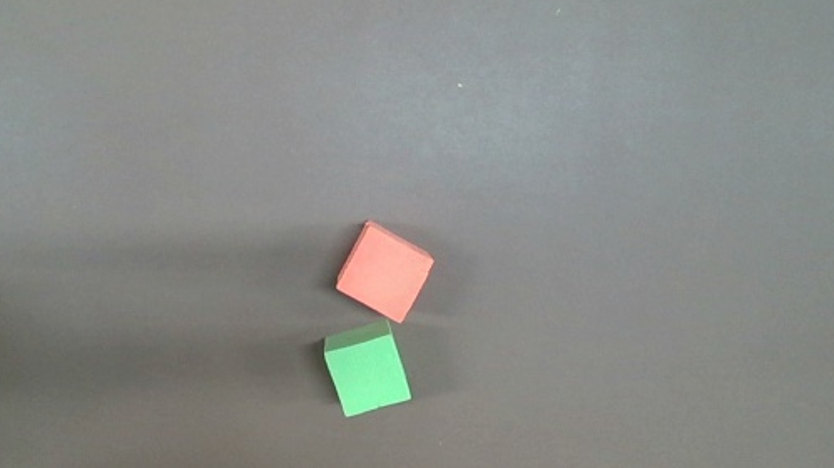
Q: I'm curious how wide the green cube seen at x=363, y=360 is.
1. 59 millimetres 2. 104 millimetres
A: 1. 59 millimetres
